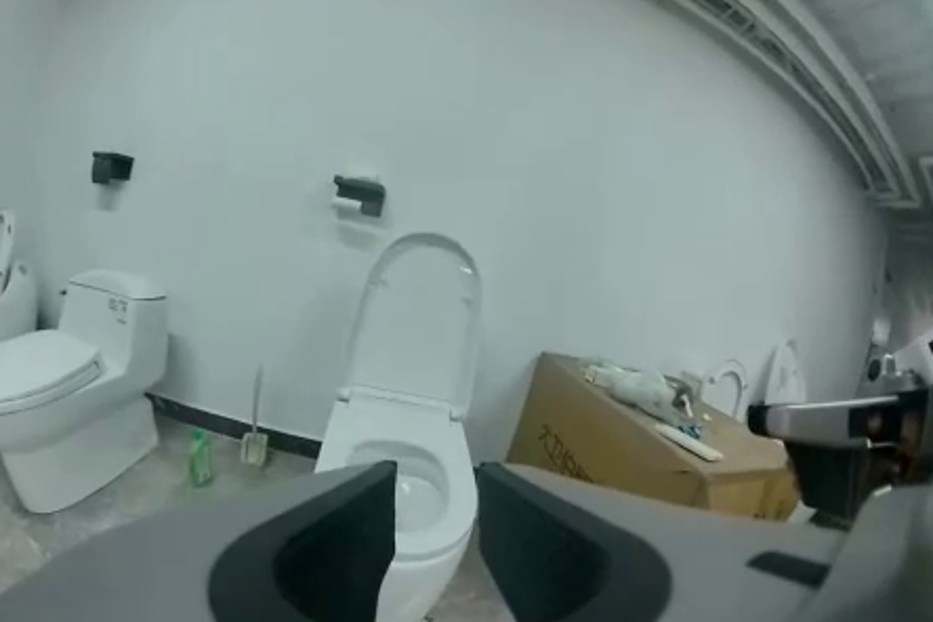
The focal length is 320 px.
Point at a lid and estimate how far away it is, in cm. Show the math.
Pixel: (412, 314)
Endpoints: (405, 396), (435, 233)
Size in the image = sqrt((435 - 405)**2 + (396 - 233)**2) = 166 px
Actual size ~ 49.9 cm
Distance = focal length * actual size / size in the image = 320 * 49.9 / 166 = 96.2 cm
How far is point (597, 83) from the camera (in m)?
1.06
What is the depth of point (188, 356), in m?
1.11
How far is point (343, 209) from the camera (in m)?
1.00
